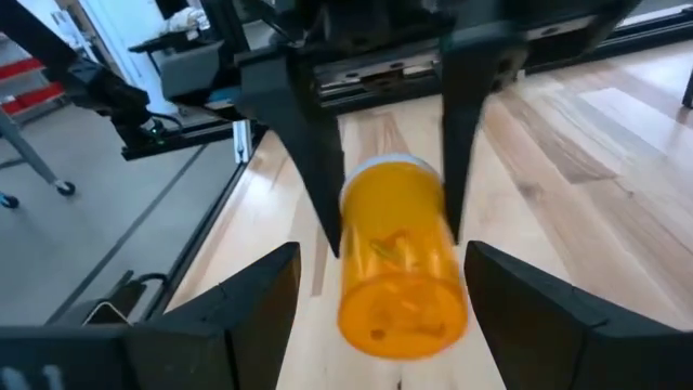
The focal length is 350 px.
Q: Test: the orange bottle width greater than 6 cm? Answer yes or no.
A: No.
Q: Give me the depth of the orange bottle. Measure in cm.
A: 10.8 cm.
Q: real length of the orange bottle (cm)?
A: 7.7 cm.
